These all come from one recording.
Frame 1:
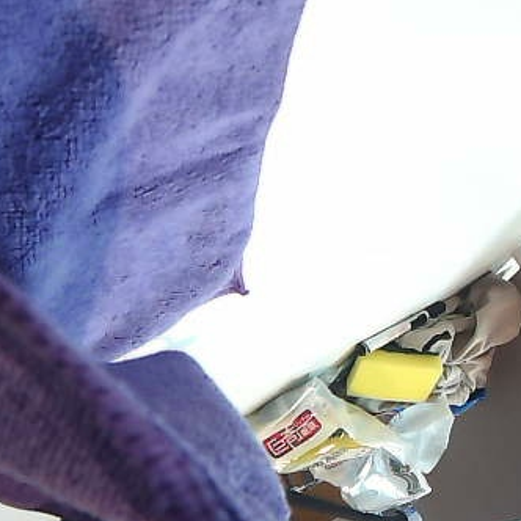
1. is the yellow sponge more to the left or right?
right
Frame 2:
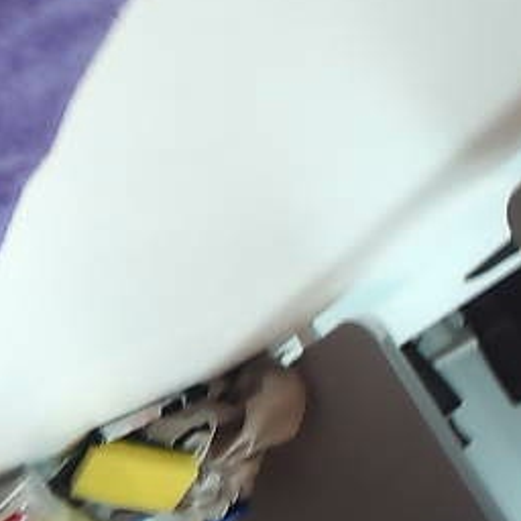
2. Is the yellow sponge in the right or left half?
left
